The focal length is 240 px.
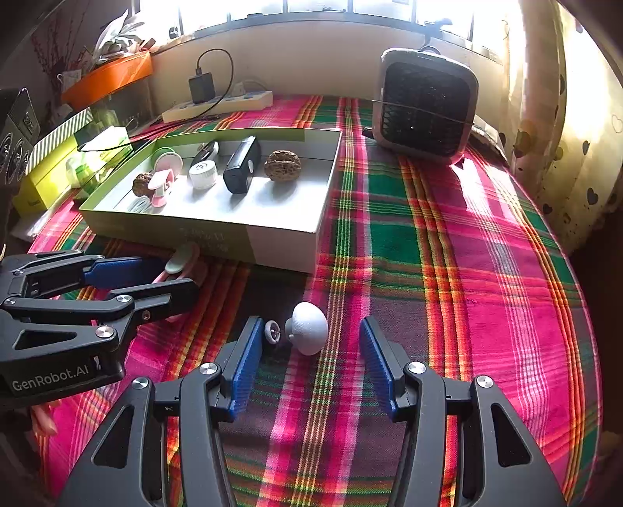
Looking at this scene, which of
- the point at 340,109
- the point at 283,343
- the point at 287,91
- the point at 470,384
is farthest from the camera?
the point at 287,91

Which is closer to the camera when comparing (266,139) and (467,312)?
(467,312)

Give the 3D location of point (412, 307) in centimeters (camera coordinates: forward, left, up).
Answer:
(13.1, -6.1, -2.7)

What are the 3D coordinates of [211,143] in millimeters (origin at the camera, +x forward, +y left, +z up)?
(221, 107, 128)

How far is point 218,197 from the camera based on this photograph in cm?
19.6

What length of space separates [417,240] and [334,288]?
7.6cm

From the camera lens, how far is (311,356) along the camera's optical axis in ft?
0.379

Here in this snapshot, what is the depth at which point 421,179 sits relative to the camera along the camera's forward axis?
0.218m

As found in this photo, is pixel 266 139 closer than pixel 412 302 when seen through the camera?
No

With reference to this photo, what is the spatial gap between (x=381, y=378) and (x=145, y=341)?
134mm

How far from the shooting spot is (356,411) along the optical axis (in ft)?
0.317

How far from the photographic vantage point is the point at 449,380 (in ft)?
0.225

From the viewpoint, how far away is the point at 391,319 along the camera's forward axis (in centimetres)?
12.7

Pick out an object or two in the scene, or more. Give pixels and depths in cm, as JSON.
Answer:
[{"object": "small white mushroom-shaped knob", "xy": [308, 328], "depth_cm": 10.2}, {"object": "grey square fan heater", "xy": [425, 117], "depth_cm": 19.9}]

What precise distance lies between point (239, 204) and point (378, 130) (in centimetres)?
17.8

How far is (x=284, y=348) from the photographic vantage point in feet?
0.387

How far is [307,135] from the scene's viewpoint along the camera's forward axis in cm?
21.3

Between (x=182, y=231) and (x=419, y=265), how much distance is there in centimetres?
15.8
